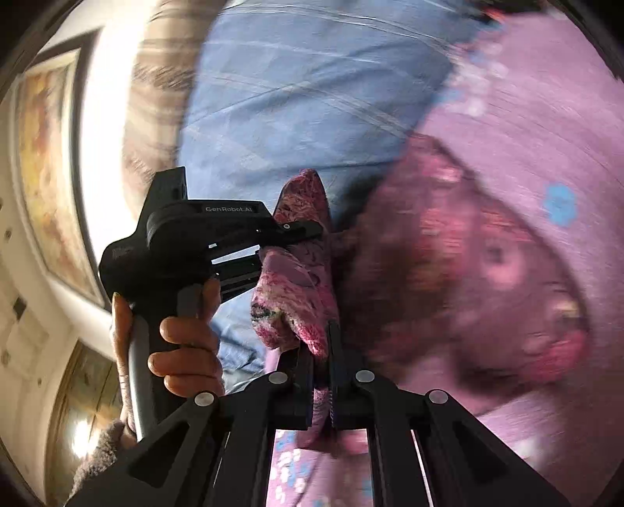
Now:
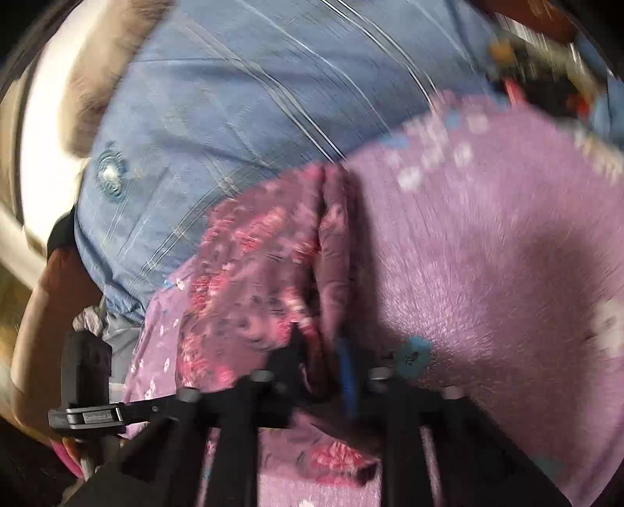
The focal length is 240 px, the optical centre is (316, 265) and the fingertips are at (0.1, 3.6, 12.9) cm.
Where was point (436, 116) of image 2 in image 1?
[463, 64]
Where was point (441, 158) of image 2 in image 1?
[487, 82]
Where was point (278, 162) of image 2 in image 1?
[361, 156]
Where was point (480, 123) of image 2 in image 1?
[495, 47]
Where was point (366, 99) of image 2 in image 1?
[407, 74]
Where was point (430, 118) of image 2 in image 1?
[460, 67]
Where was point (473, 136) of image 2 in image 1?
[497, 57]
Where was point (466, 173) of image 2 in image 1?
[510, 78]
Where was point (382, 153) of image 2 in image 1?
[442, 109]
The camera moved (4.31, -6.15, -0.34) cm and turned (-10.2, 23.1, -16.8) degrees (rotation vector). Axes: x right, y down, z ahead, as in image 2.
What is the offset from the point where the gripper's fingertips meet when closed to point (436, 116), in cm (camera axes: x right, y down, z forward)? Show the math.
Same point in image 1: (463, 64)
Lens distortion: too large to triangulate
Depth ≈ 20.2 cm
Right of the camera ≈ 13.3 cm
Down from the camera ≈ -16.4 cm
From the fingertips = (right, down, depth) - fingertips = (13.3, -16.4, 20.2) - (0.1, 3.6, 12.9) = (13.2, -20.0, 7.3) cm
Between the fingers? no
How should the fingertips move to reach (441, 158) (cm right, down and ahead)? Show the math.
Same point in image 1: (487, 82)
Lens distortion: too large to triangulate
Depth ≈ 16.3 cm
Right of the camera ≈ 10.3 cm
Down from the camera ≈ -8.8 cm
From the fingertips = (right, down, depth) - fingertips = (10.3, -8.8, 16.3) - (0.1, 3.6, 12.9) = (10.2, -12.4, 3.4) cm
Between the fingers? no
